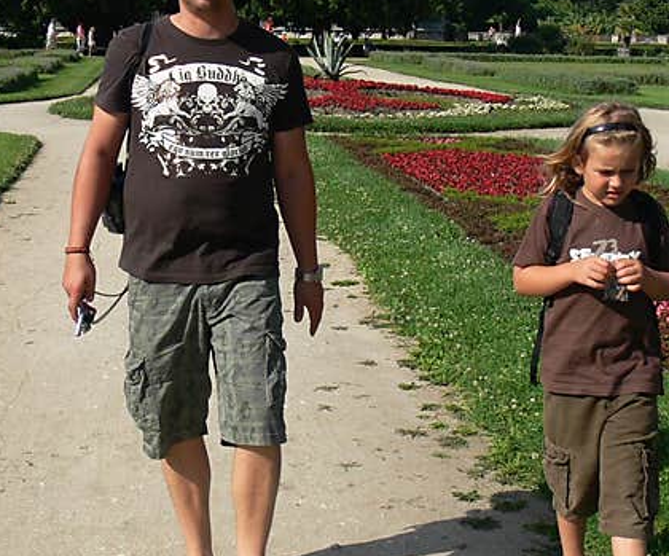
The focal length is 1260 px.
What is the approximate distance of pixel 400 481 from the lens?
460 cm

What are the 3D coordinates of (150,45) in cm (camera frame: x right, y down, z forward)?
(-48, -61, 330)

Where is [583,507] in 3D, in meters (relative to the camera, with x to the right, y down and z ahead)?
(0.70, 0.65, 3.58)

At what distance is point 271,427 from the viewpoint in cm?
334

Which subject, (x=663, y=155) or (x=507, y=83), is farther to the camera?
(x=507, y=83)

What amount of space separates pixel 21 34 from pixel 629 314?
4640 centimetres

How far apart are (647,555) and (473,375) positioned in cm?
205

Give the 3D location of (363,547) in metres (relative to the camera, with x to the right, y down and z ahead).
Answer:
(0.09, 0.86, 4.03)

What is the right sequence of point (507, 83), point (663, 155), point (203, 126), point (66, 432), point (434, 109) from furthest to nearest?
point (507, 83), point (434, 109), point (663, 155), point (66, 432), point (203, 126)

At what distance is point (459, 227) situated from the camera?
983 centimetres

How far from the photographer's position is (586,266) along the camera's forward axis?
11.0 ft

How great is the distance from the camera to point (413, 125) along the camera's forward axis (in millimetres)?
19096

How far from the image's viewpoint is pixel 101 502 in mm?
4360

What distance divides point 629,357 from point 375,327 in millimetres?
3566

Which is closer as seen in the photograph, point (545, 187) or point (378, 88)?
point (545, 187)

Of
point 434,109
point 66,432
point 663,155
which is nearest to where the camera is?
point 66,432

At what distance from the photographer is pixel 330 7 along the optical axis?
136ft

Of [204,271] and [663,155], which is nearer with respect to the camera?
[204,271]

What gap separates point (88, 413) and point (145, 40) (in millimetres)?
2488

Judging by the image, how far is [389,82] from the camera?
3088 centimetres

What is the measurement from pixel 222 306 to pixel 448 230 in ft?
20.7

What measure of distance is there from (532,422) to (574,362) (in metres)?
1.61

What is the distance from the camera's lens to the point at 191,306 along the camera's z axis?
10.9 feet
